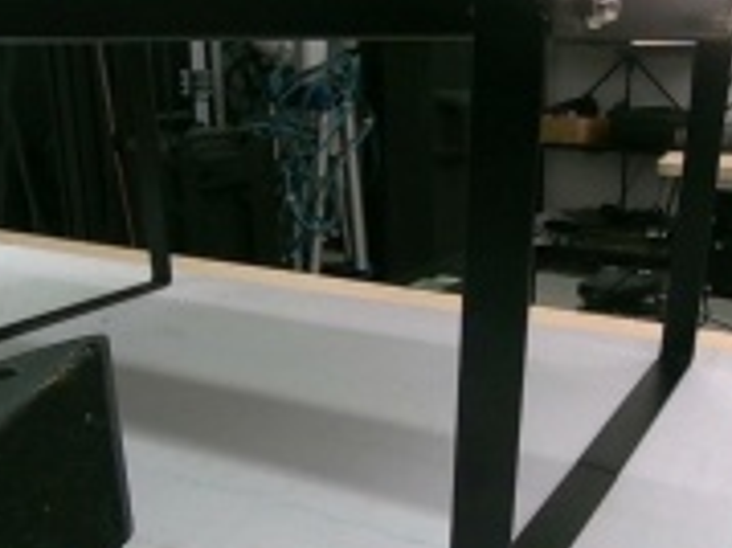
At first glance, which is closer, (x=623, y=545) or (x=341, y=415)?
(x=623, y=545)

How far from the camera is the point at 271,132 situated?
233.6 centimetres

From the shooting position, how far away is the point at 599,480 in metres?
0.276

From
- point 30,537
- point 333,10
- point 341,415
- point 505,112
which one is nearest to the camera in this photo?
point 30,537

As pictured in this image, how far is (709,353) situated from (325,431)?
180 millimetres

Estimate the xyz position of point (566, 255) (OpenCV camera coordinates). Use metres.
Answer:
(0.727, -0.066, 3.147)

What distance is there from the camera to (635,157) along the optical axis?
3247mm

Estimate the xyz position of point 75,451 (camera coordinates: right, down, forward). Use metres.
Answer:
(-0.028, 0.017, 0.089)

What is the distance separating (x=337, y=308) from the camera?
473mm

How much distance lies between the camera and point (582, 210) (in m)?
3.321

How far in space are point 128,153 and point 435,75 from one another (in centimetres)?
116.4

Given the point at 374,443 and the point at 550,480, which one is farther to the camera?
the point at 374,443

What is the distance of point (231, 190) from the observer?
7.201 feet

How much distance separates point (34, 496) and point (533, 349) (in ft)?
1.102

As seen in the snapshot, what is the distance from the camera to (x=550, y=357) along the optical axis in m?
0.387

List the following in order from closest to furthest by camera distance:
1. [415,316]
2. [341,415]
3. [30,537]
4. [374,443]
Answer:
[30,537] < [374,443] < [341,415] < [415,316]

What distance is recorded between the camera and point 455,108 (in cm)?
253.7

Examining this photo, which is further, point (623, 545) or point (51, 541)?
point (623, 545)

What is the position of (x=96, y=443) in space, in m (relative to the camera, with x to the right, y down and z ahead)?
(-0.027, 0.017, 0.093)

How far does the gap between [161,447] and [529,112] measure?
20.1 cm

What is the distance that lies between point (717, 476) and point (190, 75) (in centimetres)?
244.9

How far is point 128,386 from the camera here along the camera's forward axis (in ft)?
1.231

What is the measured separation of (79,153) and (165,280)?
108.4 cm
